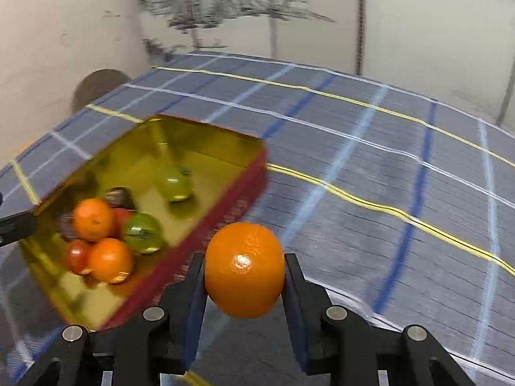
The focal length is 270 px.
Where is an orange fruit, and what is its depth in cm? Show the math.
Pixel: (243, 255)
Endpoints: (205, 270), (284, 270)
Apparent size = 284 − 205 = 79 px
Actual size ≈ 3.1 cm
Depth = focal length × actual size / apparent size = 270 × 3.1 / 79 = 10.6 cm
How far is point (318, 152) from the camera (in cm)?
32.1
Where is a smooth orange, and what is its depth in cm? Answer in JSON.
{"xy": [92, 219], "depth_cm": 20.8}
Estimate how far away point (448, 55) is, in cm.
53.9
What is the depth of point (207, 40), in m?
1.30
